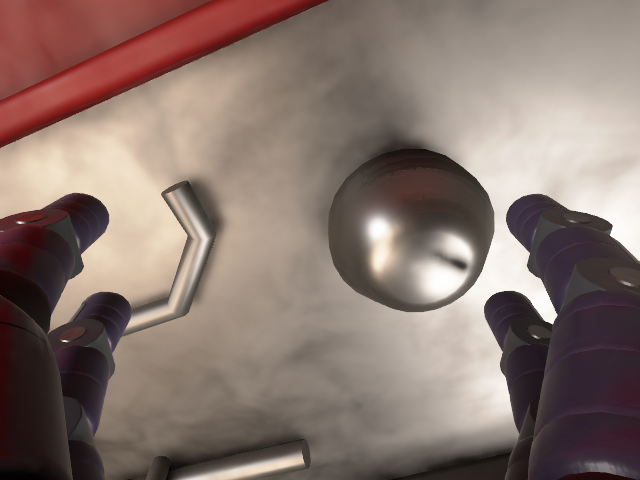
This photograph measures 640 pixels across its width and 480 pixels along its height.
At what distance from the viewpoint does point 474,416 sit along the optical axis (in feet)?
0.993

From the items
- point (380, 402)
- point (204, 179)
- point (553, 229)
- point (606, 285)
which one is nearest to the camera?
point (606, 285)

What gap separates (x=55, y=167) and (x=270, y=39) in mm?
135

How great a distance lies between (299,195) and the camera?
20.8 cm

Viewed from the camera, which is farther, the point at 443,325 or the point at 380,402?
the point at 380,402

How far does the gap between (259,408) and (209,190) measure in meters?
0.186

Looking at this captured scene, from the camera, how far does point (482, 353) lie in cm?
26.9

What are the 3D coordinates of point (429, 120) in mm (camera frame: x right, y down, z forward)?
(57, -62, 189)

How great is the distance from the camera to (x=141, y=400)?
287mm

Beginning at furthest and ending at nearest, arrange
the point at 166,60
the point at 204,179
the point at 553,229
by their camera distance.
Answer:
the point at 204,179 > the point at 166,60 > the point at 553,229

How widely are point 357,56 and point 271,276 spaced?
5.31 inches

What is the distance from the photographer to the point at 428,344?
0.865 feet

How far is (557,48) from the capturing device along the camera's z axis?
174 millimetres

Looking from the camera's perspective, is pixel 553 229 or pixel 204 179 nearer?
pixel 553 229

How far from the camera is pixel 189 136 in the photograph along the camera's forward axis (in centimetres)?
19.1

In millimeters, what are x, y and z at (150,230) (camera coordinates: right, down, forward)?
(-100, -6, 217)

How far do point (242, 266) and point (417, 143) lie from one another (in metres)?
0.126

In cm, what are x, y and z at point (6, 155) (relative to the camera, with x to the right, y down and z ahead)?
(-16.7, -4.5, 19.4)

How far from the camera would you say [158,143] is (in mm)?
193

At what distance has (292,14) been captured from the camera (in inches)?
6.01

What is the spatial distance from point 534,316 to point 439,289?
4.4cm

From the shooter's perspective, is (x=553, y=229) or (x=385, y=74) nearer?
(x=553, y=229)

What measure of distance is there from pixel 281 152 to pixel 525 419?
6.14 inches
